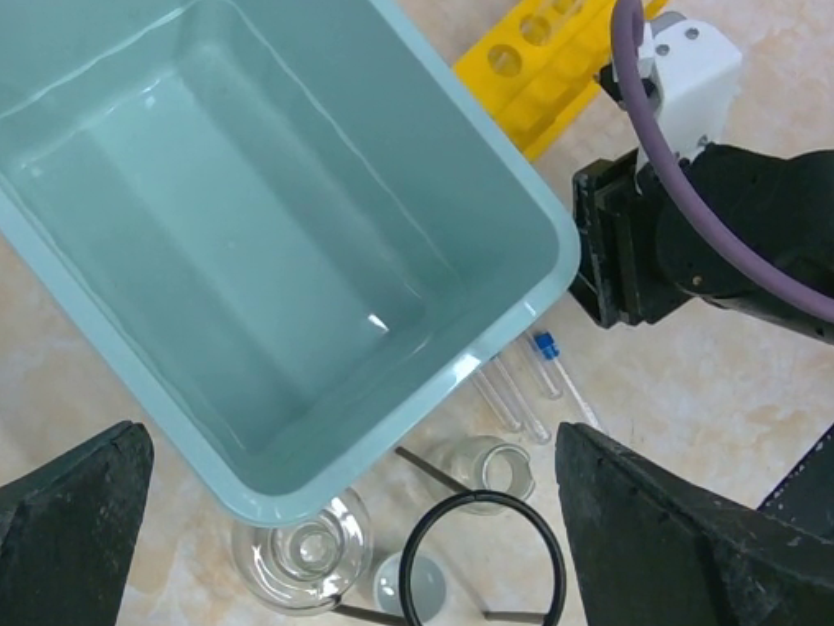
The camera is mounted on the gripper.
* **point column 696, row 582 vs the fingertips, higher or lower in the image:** lower
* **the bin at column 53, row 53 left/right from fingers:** 16.4 cm left
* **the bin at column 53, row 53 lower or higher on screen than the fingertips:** higher
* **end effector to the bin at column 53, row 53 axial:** 29.3 cm
